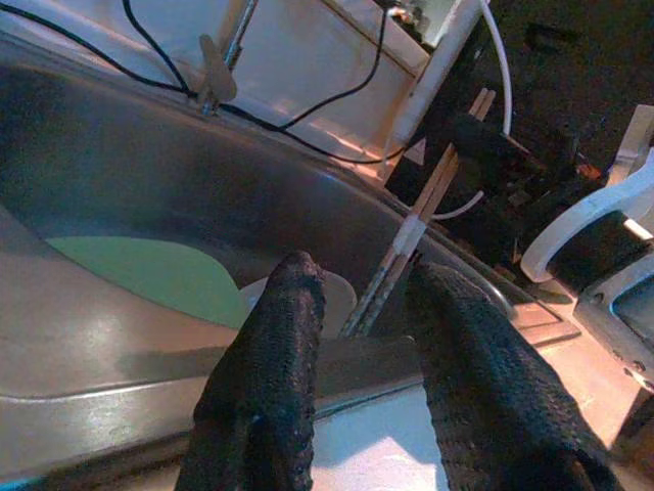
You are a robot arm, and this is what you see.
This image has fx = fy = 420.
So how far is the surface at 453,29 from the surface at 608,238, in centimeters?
59.8 centimeters.
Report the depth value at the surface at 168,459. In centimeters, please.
9.7 centimeters.
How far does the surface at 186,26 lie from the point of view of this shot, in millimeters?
494 millimeters.
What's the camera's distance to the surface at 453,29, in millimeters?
656 millimeters.
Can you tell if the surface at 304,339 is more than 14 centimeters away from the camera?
No.
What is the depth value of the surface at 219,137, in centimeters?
50.2 centimeters.
